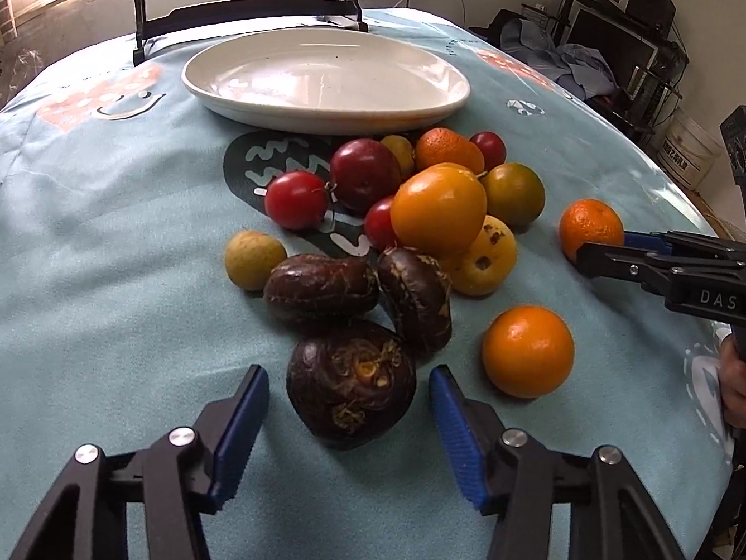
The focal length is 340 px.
Find the distance between the green-orange citrus near (513,195) and the smooth orange fruit near (527,350). Answer: 10.4 cm
The large orange fruit near (438,209) vs the dark wooden stand, which is nearer the lens? Answer: the large orange fruit
Taking depth into account, what's the distance between the large orange fruit near (438,209) and the dark wooden stand near (248,1)? Answer: 52.3 cm
What width must the gripper clear to close on the dark brown fruit near (349,383)? Answer: 4.3 cm
What's the 3D distance the dark brown fruit near (349,383) to the empty white plate near (325,79)? Answer: 29.4 cm
Depth estimate for the smooth orange fruit near (527,350), please. Answer: 11.0 cm
